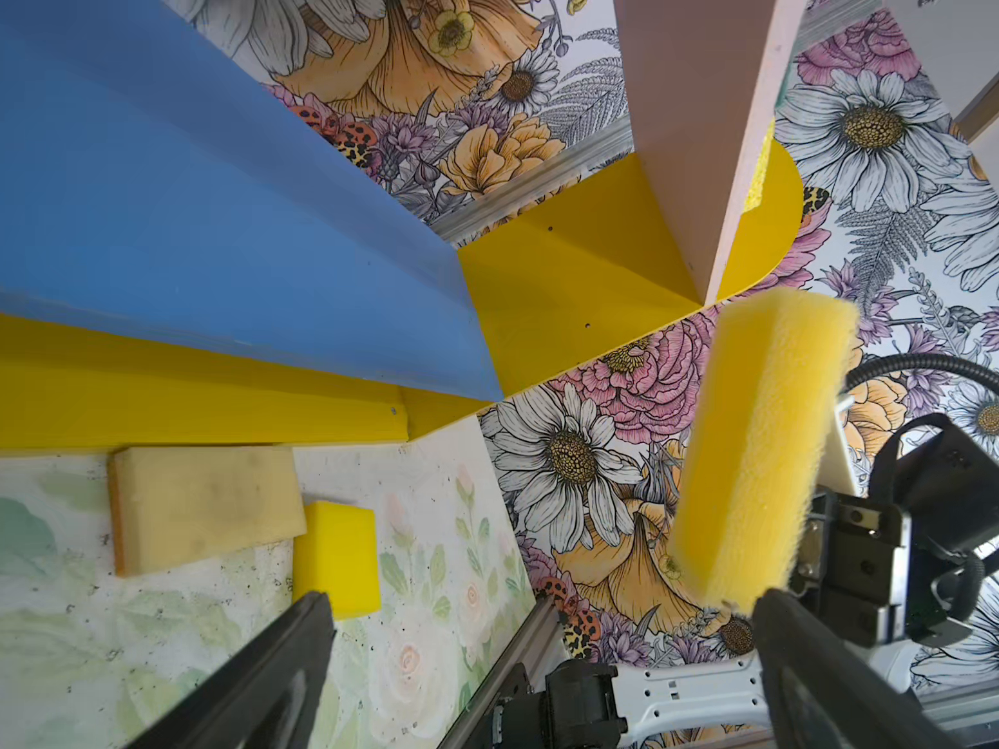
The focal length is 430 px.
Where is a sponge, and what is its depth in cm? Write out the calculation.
Pixel: (782, 343)
Endpoints: (710, 605), (797, 291)
Apparent size = sqrt((797 - 710)^2 + (605 - 291)^2) = 326 px
Real size ≈ 10.9 cm
Distance = focal length * real size / apparent size = 430 * 10.9 / 326 = 14.4 cm
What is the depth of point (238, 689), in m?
0.067
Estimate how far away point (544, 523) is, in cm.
84.6
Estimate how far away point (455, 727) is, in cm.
45.7
